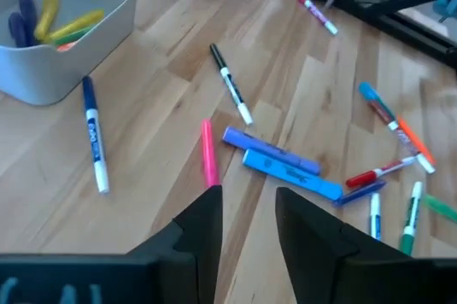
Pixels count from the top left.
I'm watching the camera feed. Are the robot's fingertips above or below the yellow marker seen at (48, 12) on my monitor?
Below.
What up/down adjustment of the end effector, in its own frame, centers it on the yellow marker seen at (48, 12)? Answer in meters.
Up: 0.102 m.
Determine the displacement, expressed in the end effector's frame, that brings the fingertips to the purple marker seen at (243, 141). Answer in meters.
Right: 0.005 m, down: 0.040 m, forward: 0.204 m.
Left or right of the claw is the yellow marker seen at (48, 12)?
Left.
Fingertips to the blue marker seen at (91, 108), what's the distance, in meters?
0.238 m.
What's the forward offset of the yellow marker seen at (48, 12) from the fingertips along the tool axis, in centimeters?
26.6 cm.
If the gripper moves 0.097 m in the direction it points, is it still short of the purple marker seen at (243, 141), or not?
Yes.
